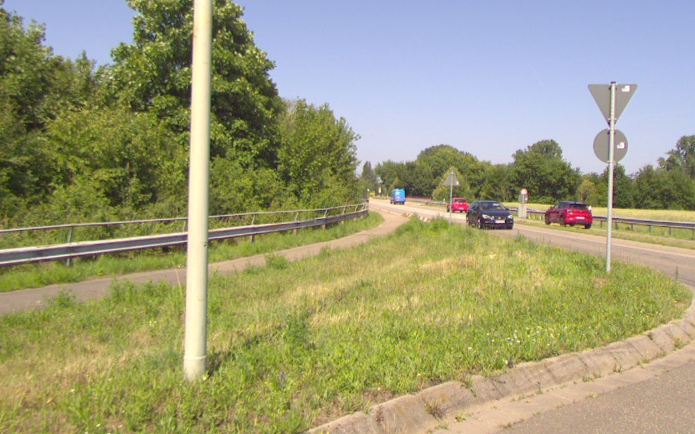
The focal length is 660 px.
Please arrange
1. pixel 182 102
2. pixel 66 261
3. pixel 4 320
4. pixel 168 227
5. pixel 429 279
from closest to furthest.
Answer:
1. pixel 4 320
2. pixel 429 279
3. pixel 66 261
4. pixel 168 227
5. pixel 182 102

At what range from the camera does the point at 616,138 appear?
11411mm

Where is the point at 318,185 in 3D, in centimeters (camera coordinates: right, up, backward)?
(-153, 161, -3511)

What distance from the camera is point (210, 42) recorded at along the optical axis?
15.3 feet

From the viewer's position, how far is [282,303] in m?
10.9

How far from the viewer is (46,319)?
9.02 m

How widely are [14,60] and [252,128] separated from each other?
12.0 m

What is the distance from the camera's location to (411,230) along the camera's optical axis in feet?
88.4

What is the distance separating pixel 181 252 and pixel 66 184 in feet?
11.8

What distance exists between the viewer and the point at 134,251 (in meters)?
16.8

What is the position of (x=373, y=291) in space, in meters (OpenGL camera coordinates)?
(0.38, -1.02, -9.39)

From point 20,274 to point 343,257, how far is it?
24.5 feet

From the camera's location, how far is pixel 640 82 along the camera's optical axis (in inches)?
447

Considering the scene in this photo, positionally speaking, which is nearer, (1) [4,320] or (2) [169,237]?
(1) [4,320]

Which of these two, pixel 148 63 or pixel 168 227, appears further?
pixel 148 63

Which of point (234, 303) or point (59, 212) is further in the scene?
point (59, 212)

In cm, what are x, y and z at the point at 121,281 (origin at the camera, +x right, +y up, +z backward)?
(-455, -124, -1343)

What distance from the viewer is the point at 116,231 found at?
16406 mm

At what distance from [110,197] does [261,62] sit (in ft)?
41.2

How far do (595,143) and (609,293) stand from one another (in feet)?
9.57

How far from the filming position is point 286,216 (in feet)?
89.0

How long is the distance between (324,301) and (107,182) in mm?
10948

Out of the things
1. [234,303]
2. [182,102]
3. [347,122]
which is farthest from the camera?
[347,122]
